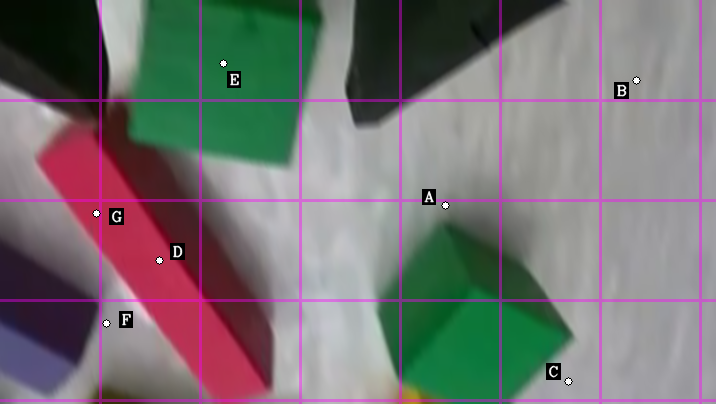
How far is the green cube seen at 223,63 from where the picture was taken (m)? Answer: 0.115
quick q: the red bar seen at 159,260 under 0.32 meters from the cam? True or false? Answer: true
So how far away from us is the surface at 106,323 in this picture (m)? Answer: 0.170
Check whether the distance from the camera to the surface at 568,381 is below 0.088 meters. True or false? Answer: false
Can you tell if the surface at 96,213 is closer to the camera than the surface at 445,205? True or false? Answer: true
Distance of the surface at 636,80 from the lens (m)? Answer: 0.163
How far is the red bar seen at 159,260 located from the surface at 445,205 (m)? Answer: 0.075
